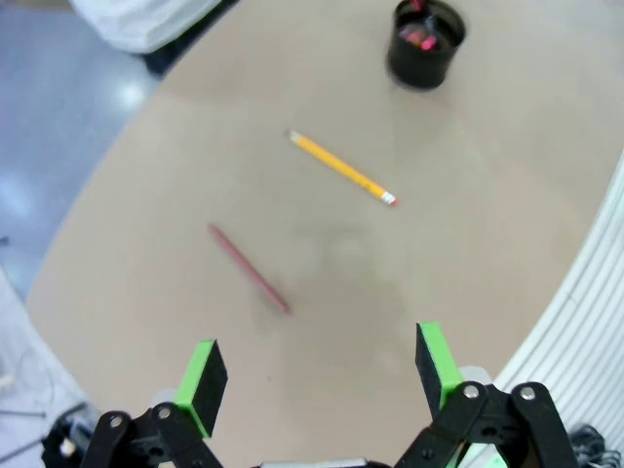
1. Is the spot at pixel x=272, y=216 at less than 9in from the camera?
nope
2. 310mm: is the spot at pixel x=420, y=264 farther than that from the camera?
yep
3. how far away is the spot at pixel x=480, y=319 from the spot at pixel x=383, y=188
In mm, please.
197mm
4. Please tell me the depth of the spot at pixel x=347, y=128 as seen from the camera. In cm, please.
42cm
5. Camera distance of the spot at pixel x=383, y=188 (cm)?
41cm
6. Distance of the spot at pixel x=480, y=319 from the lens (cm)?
39cm
